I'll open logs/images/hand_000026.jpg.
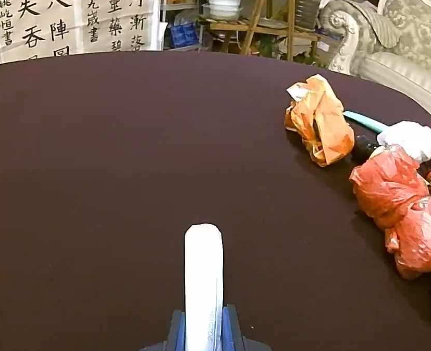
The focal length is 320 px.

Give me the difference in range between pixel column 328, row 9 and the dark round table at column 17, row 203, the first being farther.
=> 143.3 cm.
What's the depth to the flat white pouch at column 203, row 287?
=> 11.4 cm.
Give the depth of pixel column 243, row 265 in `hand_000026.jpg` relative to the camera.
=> 14.5 cm.
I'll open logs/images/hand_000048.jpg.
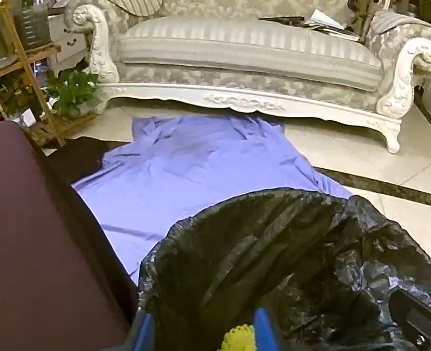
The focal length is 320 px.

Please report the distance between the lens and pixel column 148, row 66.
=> 150.0 cm.
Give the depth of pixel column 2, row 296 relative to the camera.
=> 12.9 cm.
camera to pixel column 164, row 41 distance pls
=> 138.8 cm.
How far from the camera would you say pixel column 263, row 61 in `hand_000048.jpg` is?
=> 135.9 cm.
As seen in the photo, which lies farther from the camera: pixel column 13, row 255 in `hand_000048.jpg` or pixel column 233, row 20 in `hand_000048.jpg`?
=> Pixel column 233, row 20 in `hand_000048.jpg`.
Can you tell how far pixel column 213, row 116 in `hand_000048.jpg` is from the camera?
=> 160.7 cm.
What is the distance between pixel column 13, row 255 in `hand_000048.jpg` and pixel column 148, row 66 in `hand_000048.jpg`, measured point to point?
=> 148.7 cm.
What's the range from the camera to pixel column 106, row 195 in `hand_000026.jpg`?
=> 17.2 cm.
